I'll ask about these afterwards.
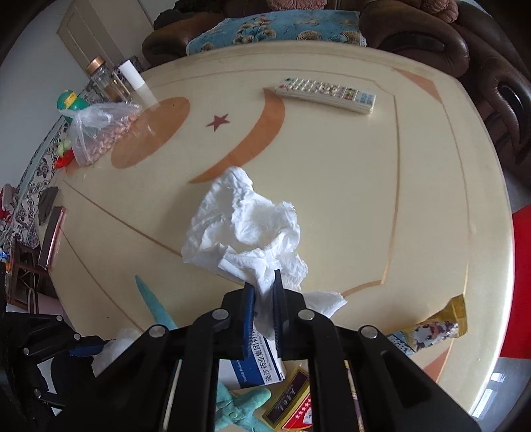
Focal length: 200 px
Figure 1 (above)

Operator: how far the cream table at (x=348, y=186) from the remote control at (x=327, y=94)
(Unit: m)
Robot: Just about 0.140 m.
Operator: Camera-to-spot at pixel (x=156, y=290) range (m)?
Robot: Roughly 0.194 m from the viewpoint.
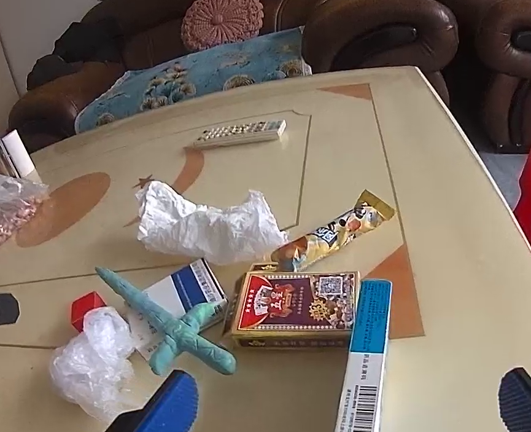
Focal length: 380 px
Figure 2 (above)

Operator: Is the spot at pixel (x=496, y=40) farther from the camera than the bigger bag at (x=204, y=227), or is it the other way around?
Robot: Farther: the spot at pixel (x=496, y=40)
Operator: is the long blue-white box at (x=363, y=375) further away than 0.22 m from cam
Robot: nope
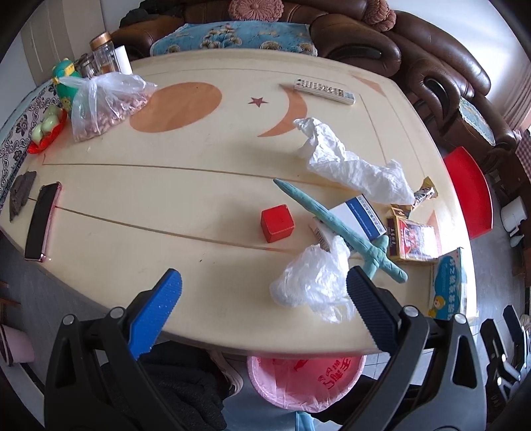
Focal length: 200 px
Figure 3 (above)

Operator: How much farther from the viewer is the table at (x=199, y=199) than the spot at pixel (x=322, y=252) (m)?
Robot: Roughly 0.076 m farther from the camera.
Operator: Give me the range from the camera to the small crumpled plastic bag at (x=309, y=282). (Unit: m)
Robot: The depth is 0.167 m.
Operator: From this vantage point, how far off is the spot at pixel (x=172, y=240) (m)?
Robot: 0.234 m from the camera.
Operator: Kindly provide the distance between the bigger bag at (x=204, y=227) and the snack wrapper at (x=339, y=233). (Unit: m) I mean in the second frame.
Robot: Close to 0.123 m.
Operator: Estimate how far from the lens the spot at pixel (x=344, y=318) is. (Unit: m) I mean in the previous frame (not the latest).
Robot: Somewhere near 0.250 m.
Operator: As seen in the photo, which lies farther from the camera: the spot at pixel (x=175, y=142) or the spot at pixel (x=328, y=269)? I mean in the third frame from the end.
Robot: The spot at pixel (x=175, y=142) is farther.
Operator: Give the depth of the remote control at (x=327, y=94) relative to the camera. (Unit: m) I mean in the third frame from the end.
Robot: 0.225 m, roughly.
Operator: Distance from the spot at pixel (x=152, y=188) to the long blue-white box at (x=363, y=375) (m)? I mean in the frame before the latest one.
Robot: About 0.313 m.
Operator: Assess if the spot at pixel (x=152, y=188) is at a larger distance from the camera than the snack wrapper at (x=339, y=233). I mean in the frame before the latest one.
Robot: yep
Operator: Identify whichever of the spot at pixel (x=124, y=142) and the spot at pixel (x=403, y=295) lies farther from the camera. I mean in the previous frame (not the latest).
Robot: Farther: the spot at pixel (x=124, y=142)
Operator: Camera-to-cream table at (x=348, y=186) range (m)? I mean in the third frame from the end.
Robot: That's 0.189 m.
